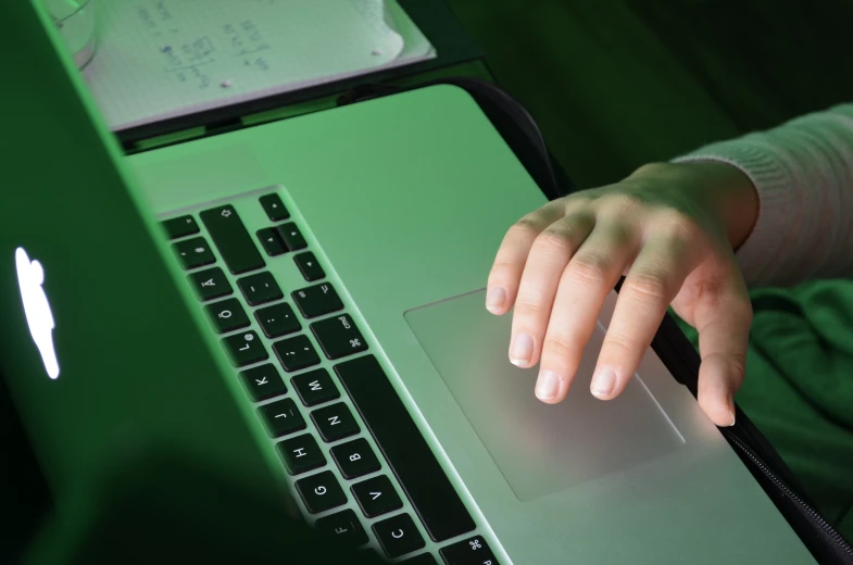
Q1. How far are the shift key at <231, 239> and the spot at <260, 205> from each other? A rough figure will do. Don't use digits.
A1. three centimetres

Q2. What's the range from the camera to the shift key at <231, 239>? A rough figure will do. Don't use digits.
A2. seventy centimetres

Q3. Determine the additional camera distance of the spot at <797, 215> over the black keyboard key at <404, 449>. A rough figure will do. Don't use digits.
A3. twenty-six centimetres

